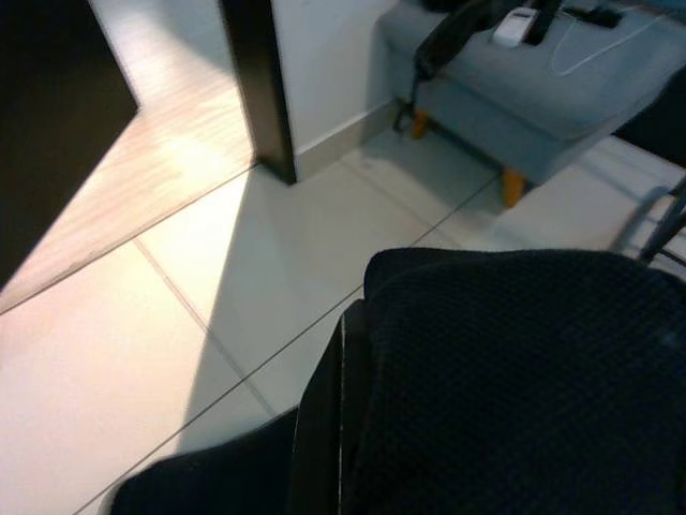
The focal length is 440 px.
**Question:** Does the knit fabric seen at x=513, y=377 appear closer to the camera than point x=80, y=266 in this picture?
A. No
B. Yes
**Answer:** B

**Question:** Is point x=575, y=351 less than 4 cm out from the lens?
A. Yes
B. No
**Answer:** B

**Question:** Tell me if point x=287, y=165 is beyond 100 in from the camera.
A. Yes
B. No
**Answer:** B

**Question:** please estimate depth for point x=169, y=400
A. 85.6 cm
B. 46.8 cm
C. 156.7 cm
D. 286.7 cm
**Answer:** A

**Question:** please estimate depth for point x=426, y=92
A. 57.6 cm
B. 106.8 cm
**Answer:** B

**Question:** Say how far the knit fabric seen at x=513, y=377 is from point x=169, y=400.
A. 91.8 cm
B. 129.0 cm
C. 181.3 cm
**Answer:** A

